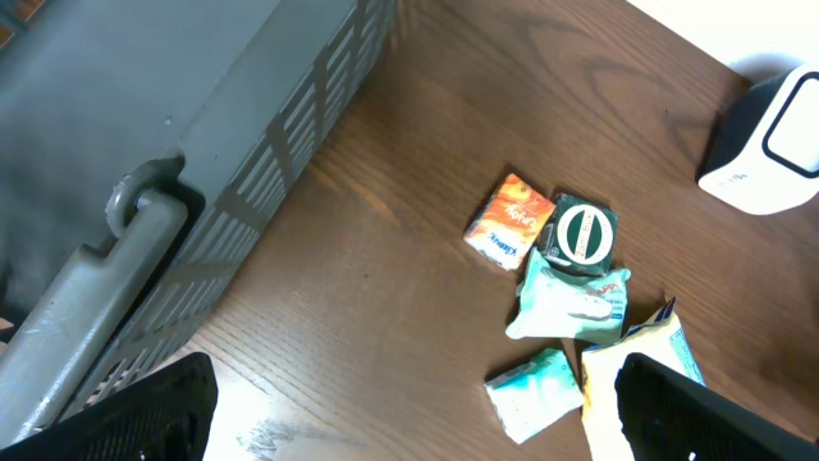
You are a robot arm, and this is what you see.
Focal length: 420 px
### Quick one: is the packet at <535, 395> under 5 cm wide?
no

